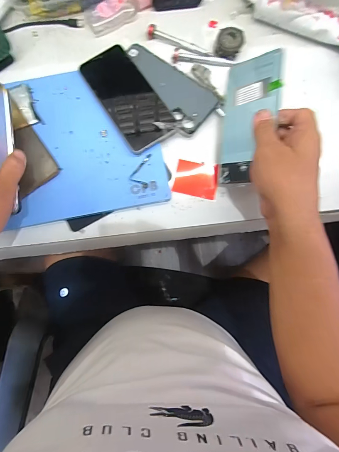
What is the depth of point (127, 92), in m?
0.396
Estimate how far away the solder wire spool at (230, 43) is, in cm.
40.8
